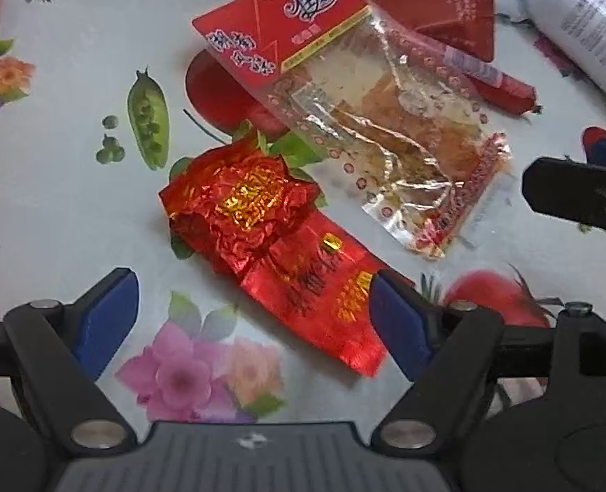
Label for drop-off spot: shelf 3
Please report the distance between the lens and the dark red packet @ 437,5. Report lengths in inches. 11.7
Find the distance between the point at 400,149 and the camera. Report lengths in inches. 9.5
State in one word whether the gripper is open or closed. Open
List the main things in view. Red foil packet, clear food packet, red stick-shaped item, patterned tablecloth, gripper
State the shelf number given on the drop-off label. The drop-off label gives shelf 3.
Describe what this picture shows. A black gripper with blue pads reaches towards a shiny red wrapper with gold markings on a surface printed with flowers, fruit and vegetables, with other packets nearby.
How far off is the point at 129,30 from whoever took this picture? Report lengths in inches. 9.5
What's the distance to the red sausage @ 487,71 from the camera position? Report lengths in inches. 11.2
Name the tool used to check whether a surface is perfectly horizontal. A spirit level
